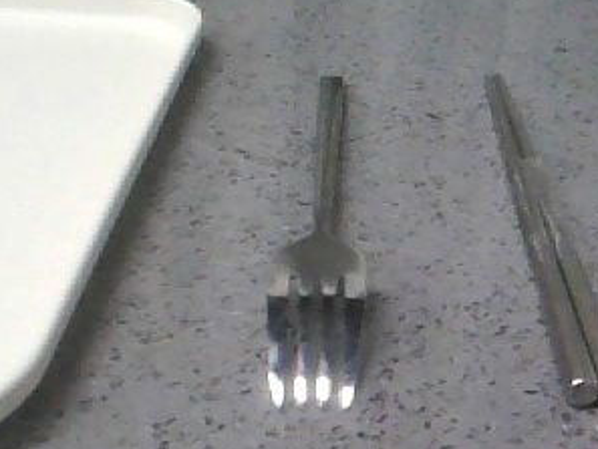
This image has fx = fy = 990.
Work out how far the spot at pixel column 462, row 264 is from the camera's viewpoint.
0.264 m.
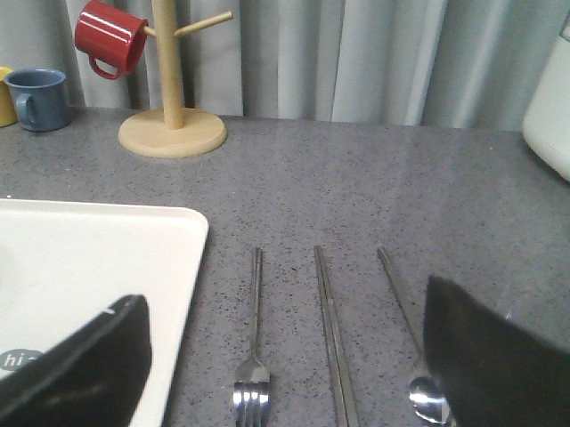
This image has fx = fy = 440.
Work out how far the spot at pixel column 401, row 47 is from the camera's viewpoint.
0.656 m.
